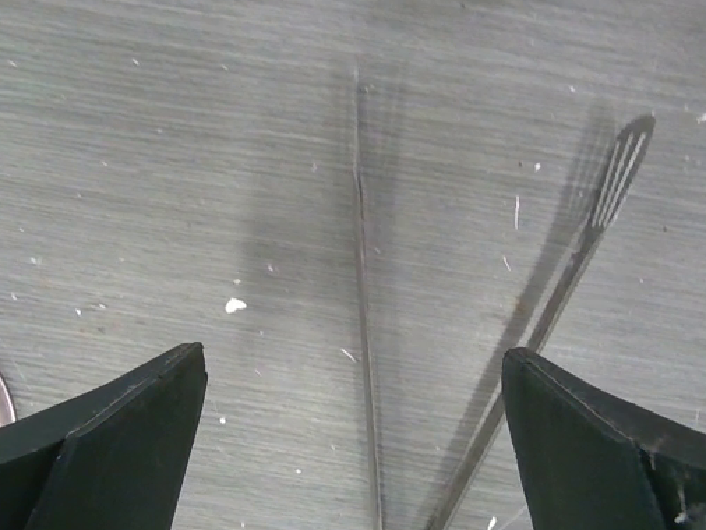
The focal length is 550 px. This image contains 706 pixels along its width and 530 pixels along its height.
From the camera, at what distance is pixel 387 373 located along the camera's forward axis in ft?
0.948

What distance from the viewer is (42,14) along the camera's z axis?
0.276 m

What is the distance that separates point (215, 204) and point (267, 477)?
149mm

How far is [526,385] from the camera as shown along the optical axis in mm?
126

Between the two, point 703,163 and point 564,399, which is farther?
point 703,163

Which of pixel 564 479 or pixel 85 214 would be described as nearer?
pixel 564 479

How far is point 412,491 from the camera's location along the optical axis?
294 mm

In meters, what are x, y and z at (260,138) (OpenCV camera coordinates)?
(-0.047, -0.063, 0.280)

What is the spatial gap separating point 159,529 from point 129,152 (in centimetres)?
21.2

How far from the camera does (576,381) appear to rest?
0.109m

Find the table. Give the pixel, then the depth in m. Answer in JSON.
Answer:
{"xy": [130, 161], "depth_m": 0.282}

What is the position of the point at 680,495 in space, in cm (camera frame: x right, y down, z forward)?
(4.1, 2.9, 6.5)

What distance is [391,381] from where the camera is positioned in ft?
0.949

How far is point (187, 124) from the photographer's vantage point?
280 millimetres

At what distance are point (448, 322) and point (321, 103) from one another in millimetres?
129

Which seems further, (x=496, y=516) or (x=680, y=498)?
(x=496, y=516)

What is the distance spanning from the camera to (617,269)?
0.931 feet

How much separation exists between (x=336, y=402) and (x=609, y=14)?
240mm
